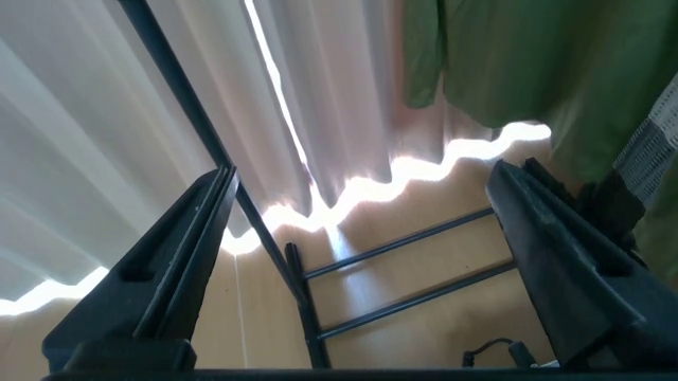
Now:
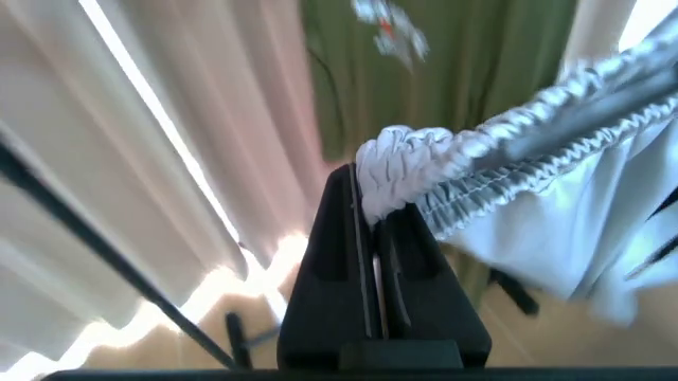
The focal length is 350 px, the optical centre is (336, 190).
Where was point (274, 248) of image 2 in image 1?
[341, 186]
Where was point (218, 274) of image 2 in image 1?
[280, 207]
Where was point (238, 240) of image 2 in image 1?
[308, 172]
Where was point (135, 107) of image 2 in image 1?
out of view
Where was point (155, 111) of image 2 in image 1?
[247, 0]
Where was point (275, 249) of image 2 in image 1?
[342, 187]
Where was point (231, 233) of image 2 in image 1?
[302, 160]
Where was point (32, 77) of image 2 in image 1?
out of view
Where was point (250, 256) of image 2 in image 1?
[315, 191]
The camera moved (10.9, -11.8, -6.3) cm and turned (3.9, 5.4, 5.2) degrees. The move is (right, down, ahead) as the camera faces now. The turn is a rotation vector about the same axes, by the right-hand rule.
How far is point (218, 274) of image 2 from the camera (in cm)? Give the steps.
Same point in image 1: (280, 207)
Lens distortion: small
Without the rotation = (280, 207) rotated by (-3.9, -5.4, -5.2) degrees = (248, 238)
Parallax in y = 238 − 274 = -36 px
Pixels from centre = 238 − 190 = 48 px
Depth = (focal length × move down − pixels from centre × move ahead) / parallax = (350 × (-11.8) − 48 × (-6.3)) / (-36) = (-4130 − (-302.4)) / (-36) = -3827.6 / (-36) = 106.3 cm
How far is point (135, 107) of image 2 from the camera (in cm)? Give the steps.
Same point in image 1: out of view, so can't triangulate
Depth by eye ≈ 64.5 cm
